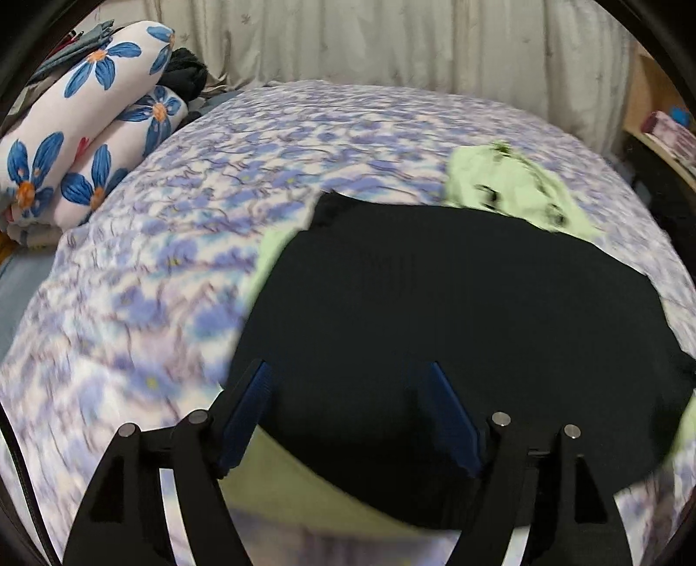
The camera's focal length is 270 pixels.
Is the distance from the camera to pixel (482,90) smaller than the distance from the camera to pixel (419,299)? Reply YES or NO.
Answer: NO.
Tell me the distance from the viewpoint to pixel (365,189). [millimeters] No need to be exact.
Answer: 327
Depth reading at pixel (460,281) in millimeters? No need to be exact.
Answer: 198
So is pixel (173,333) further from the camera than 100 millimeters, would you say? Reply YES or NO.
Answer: YES.
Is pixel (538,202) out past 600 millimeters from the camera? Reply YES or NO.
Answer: NO.
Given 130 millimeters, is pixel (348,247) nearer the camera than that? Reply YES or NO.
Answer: NO.
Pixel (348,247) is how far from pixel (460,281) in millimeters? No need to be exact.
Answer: 98
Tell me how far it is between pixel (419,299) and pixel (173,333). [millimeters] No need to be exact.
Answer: 200
